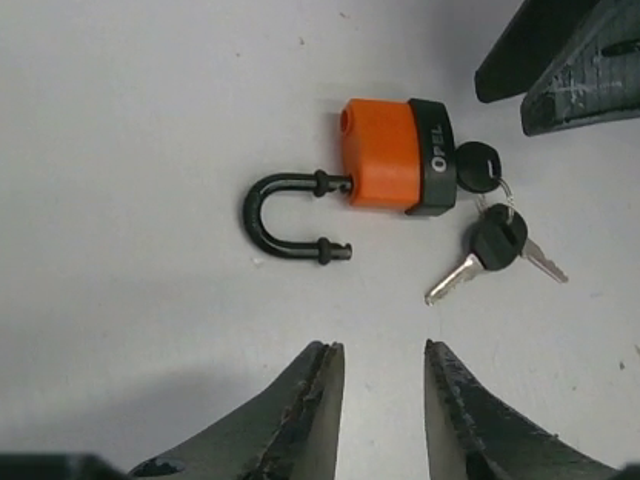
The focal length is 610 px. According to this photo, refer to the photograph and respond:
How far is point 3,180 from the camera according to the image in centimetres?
19.7

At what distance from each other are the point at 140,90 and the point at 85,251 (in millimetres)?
63

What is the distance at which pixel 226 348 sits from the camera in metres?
0.207

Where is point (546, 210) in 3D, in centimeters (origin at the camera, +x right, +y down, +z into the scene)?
(11.1, -1.5, 28.7)

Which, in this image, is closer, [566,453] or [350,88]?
[566,453]

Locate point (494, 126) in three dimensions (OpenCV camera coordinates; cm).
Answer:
(8.5, -5.5, 28.9)

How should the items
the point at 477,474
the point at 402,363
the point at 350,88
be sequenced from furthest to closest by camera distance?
1. the point at 350,88
2. the point at 402,363
3. the point at 477,474

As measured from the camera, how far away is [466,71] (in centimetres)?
29.2

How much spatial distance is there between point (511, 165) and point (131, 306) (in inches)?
7.27

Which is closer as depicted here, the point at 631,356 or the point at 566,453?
the point at 566,453

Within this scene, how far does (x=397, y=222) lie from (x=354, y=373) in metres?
0.066

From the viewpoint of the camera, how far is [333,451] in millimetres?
130

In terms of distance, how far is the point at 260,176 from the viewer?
0.761 ft

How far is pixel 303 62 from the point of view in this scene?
0.837 feet

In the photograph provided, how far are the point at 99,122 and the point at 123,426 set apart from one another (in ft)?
0.333

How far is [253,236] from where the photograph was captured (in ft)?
0.716

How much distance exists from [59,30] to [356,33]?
0.119 metres

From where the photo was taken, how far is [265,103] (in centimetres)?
24.2

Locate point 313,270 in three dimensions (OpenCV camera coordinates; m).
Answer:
(-0.002, 0.011, 0.229)

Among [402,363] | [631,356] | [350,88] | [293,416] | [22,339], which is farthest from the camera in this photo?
[631,356]

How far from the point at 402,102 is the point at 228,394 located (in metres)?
0.132

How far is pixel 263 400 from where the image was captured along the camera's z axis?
102 millimetres

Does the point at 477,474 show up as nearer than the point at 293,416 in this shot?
Yes
